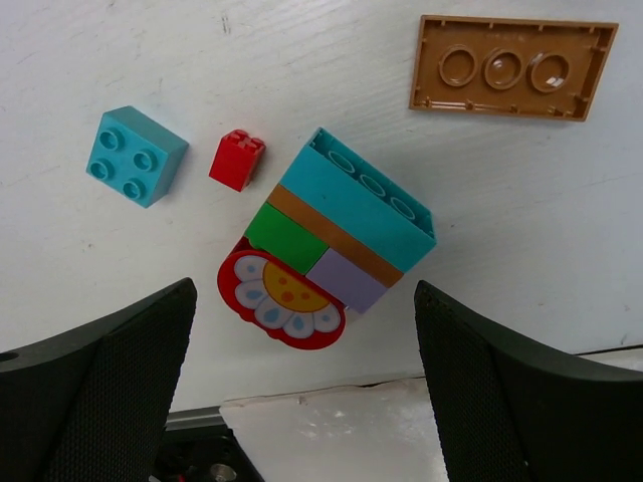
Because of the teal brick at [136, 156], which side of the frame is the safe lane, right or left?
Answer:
Right
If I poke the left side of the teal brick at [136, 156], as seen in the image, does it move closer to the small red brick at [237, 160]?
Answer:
Yes
